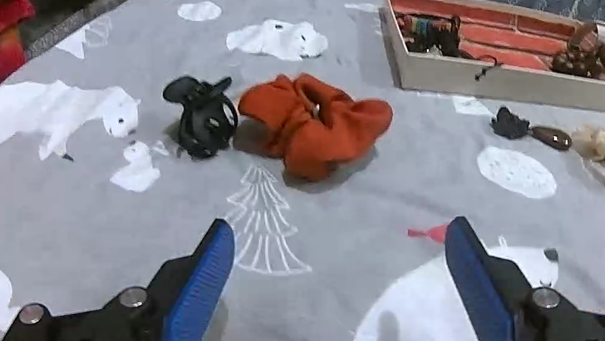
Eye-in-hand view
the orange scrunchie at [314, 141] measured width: 3 inches.
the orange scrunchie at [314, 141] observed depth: 8 inches.
